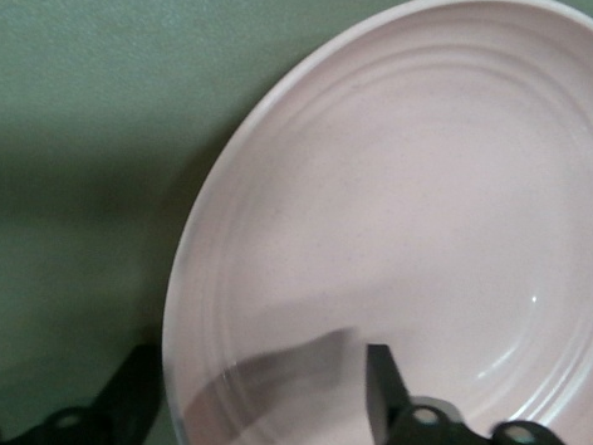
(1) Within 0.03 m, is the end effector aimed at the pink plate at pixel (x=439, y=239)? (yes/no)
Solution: No
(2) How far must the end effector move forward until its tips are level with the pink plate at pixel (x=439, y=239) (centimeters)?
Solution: 1.4 cm
